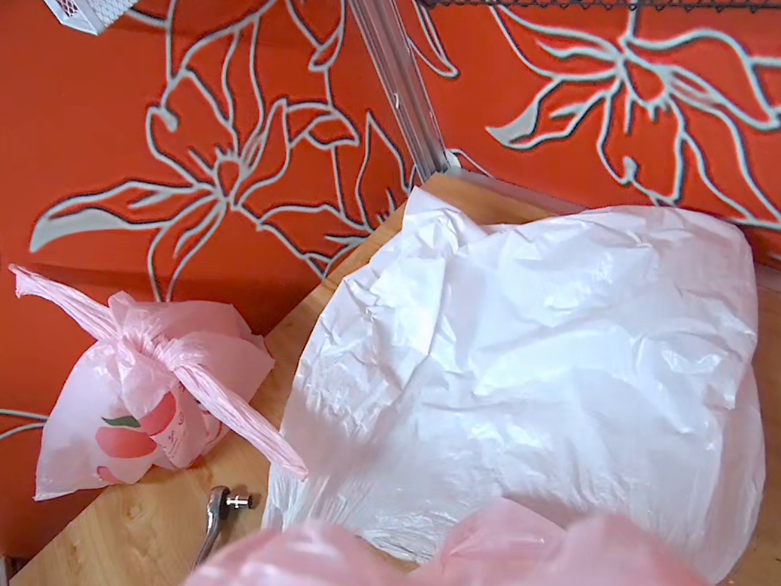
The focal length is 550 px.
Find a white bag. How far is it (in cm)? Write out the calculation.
Pixel: (527, 361)
Endpoints: (299, 366), (757, 399)
Span in pixels = √((757 - 299)² + (399 - 366)²) = 459 px
True span ≈ 35.5 cm
Depth = focal length · true span / span in pixels = 550 · 35.5 / 459 = 42.5 cm
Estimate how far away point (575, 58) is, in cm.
48.4
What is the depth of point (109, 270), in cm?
60.8
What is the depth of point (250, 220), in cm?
67.4
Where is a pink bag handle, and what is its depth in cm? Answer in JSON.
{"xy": [222, 402], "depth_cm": 46.3}
